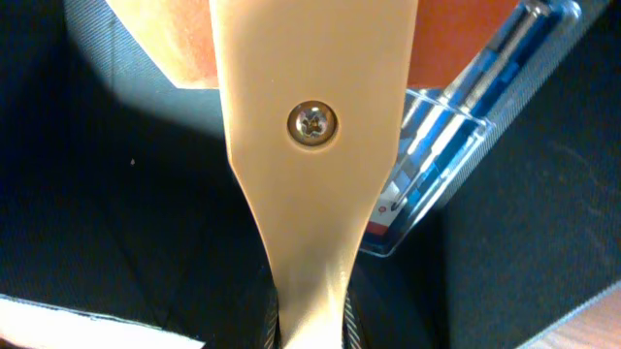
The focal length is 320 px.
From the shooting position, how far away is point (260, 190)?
0.064 m

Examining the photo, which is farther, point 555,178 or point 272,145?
point 555,178

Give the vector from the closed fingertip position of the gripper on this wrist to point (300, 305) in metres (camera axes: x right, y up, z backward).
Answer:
(-0.002, 0.001, 0.014)

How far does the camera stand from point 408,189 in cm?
16.1

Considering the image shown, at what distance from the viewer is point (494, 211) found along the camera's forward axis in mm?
134

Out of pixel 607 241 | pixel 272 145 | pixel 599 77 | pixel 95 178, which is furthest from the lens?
pixel 95 178

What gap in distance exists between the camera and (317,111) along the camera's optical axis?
5.7 centimetres

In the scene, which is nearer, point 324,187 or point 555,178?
point 324,187

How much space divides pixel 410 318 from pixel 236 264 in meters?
0.087

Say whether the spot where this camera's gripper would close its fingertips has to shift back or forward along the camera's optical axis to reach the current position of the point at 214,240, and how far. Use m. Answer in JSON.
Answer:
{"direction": "forward", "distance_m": 0.058}

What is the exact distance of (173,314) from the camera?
0.118 m

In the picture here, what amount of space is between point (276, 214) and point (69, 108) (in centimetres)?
14.0

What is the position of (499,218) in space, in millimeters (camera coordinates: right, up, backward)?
(80, -19, -130)

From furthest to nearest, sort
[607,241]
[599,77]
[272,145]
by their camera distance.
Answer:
[599,77]
[607,241]
[272,145]

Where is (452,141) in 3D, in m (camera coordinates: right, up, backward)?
(0.067, 0.015, -0.146)

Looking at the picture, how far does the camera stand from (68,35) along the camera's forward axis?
13.0cm

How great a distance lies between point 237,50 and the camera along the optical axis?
52 millimetres

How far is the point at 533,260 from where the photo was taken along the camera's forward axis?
0.109 meters

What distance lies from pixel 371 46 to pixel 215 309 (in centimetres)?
11.8

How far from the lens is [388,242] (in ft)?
0.592

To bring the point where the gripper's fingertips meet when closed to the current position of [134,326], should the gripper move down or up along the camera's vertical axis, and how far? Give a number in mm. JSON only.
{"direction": "down", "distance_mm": 20}

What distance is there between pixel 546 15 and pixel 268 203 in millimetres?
130

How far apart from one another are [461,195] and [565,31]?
0.079 metres

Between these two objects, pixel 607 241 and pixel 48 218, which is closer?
pixel 607 241

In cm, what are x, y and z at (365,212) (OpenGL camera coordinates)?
(1.2, -0.8, -6.6)

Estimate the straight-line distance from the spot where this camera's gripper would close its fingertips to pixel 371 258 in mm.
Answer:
93
